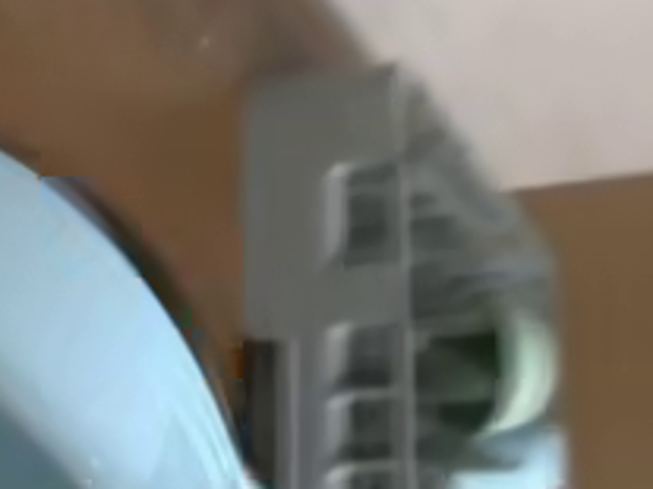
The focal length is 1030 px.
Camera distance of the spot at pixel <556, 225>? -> 120.5 centimetres
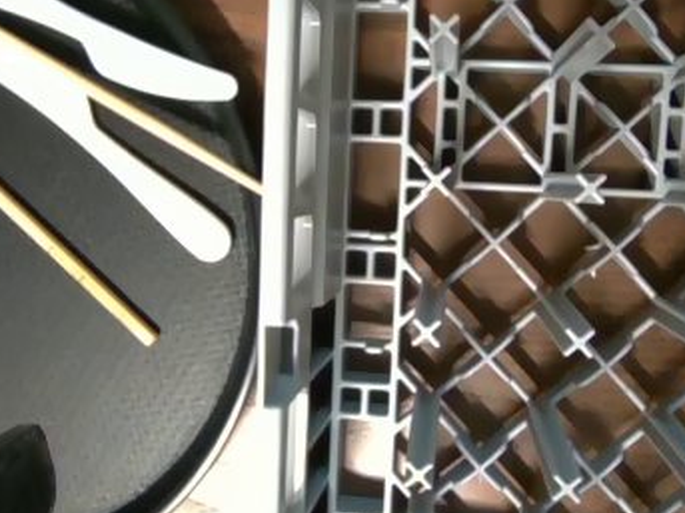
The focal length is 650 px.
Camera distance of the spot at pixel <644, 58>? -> 28.3 centimetres
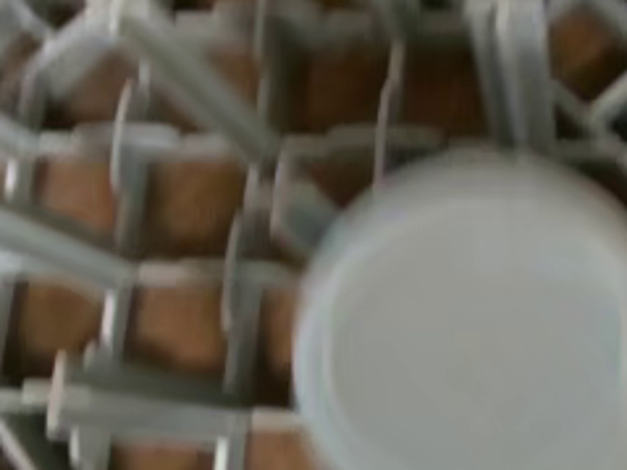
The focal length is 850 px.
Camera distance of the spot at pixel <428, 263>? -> 12.3 centimetres
